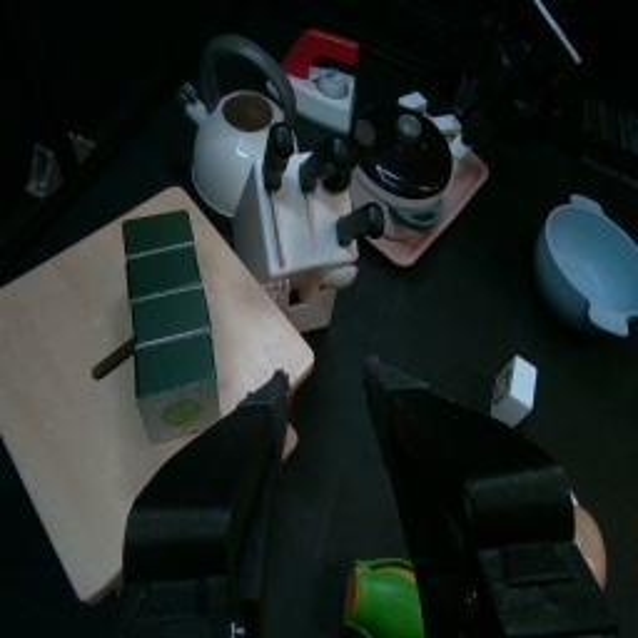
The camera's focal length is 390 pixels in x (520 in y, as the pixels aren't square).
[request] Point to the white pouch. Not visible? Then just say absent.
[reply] absent
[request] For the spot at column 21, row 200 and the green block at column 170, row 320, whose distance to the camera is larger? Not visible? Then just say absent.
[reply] spot at column 21, row 200
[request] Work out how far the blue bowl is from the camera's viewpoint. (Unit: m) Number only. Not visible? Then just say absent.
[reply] 0.488
